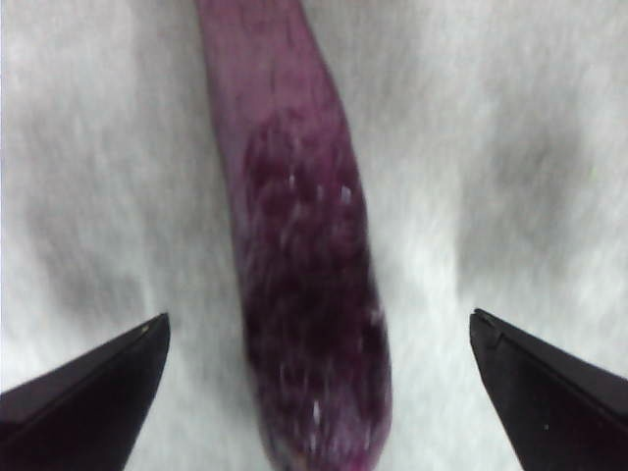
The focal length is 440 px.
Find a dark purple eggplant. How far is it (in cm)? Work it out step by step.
Position in the image: (305, 295)
Opposite edges: (232, 242), (366, 223)
Span in the image = sqrt((366 - 232)**2 + (242 - 223)**2) = 135 px
Physical span ~ 3.8 cm
Depth = focal length * physical span / span in the image = 440 * 3.8 / 135 = 12.4 cm
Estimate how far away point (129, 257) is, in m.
0.149
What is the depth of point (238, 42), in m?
0.114
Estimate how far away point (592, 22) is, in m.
0.142
